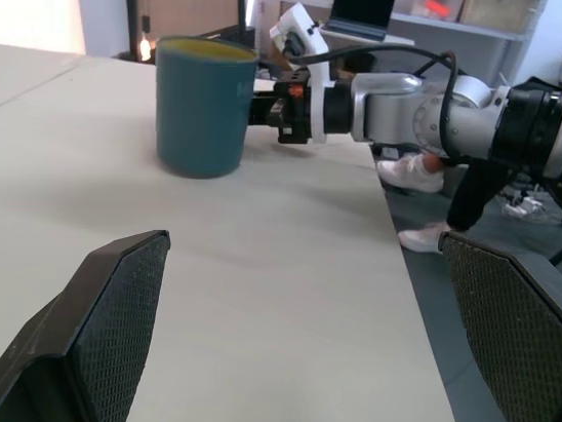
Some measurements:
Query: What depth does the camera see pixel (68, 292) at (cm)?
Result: 6.7 cm
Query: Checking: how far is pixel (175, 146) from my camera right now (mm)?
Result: 339 mm
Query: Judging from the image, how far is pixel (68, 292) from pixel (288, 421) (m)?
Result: 0.142 m
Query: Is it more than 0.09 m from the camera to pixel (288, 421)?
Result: yes
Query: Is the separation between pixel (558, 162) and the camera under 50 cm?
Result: yes
